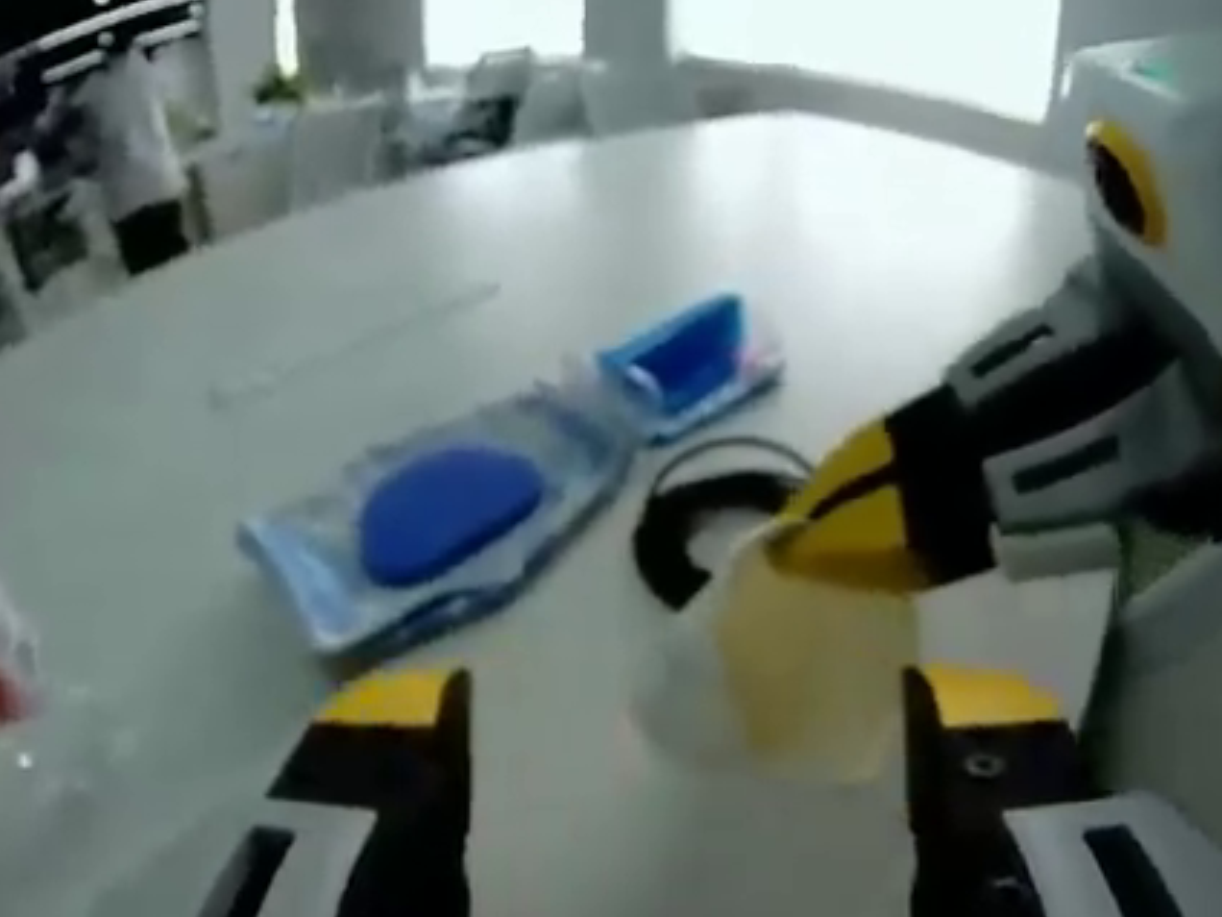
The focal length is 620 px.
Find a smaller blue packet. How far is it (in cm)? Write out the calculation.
Position in the image: (701, 361)
Opposite edges: (669, 317), (719, 418)
Apparent size = √((719 − 669)² + (418 − 317)²) = 113 px
Actual size ≈ 7.6 cm
Distance = focal length × actual size ÷ apparent size = 620 × 7.6 ÷ 113 = 41.7 cm
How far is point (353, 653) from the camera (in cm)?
23.4
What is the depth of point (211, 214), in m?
2.14
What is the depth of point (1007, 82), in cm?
173.9
